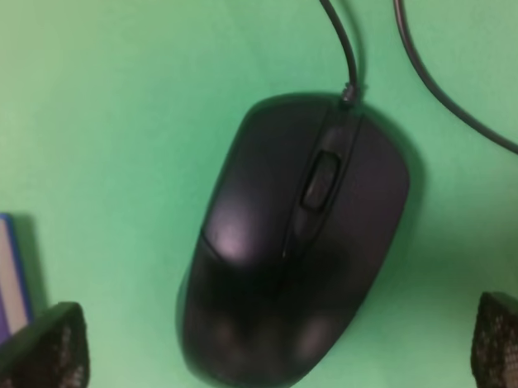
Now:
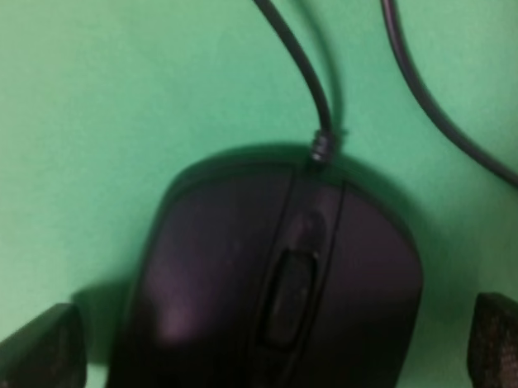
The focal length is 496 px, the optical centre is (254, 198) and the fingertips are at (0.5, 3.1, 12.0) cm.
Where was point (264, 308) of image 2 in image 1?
[307, 185]
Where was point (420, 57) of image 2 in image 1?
[418, 40]
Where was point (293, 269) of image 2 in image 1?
[325, 162]
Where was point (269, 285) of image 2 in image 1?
[312, 170]
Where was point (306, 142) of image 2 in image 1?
[339, 91]
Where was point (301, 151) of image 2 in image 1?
[335, 96]
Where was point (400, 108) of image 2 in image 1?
[404, 75]
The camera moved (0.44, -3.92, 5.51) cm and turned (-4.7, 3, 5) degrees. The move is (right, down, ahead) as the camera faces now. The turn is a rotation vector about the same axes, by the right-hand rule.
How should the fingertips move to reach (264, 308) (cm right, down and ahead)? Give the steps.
In image 1: (307, 185)
Lens distortion: small
With the camera's turn undone = (307, 185) rotated by (4.7, -3, -5) degrees = (278, 141)
Shift in y = 141 − 308 = -167 px
Pixels from centre = 141 − 198 = -57 px
Depth = (focal length × move down − pixels from centre × move ahead) / shift = (496 × (-3.92) − (-57) × 5.51) / (-167) = (-1944.32 − (-314.07)) / (-167) = -1630.25 / (-167) = 9.8 cm
Right of the camera = (x − centre x) × depth / focal length = (264 − 254) × 9.8 / 496 = 0.2 cm
Down from the camera = (y − centre y) × depth / focal length = (308 − 198) × 9.8 / 496 = 2.2 cm
Offset = (right, down, depth) − fingertips = (0.2, 2.2, 9.8) − (0.5, 3.1, 12.0) = (-0.3, -0.9, -2.2) cm
Would closing now pinch that exact spot? maybe
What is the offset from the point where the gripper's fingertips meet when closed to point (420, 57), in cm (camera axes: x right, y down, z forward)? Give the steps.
In image 1: (418, 40)
Lens distortion: small
With the camera's turn undone = (418, 40) rotated by (4.7, -3, -5) degrees = (378, -16)
Shift in y = -16 − 57 = -73 px
Pixels from centre = -16 − 198 = -214 px
Depth = (focal length × move down − pixels from centre × move ahead) / shift = (496 × (-3.92) − (-214) × 5.51) / (-73) = (-1944.32 − (-1179.14)) / (-73) = -765.18 / (-73) = 10.5 cm
Right of the camera = (x − centre x) × depth / focal length = (420 − 254) × 10.5 / 496 = 3.5 cm
Down from the camera = (y − centre y) × depth / focal length = (57 − 198) × 10.5 / 496 = -3.0 cm
Offset = (right, down, depth) − fingertips = (3.5, -3.0, 10.5) − (0.5, 3.1, 12.0) = (3.0, -6.1, -1.5) cm
Would closing now pinch that exact spot? no
